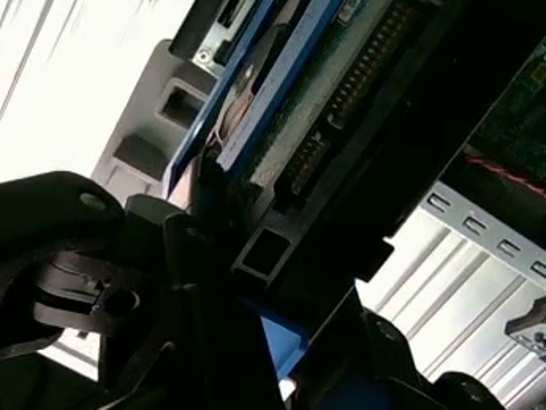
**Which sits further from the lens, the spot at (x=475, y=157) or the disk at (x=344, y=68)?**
The spot at (x=475, y=157)

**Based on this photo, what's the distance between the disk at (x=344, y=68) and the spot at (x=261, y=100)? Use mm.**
~48 mm

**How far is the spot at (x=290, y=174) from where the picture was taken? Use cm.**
~11.6 cm

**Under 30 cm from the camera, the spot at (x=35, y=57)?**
No

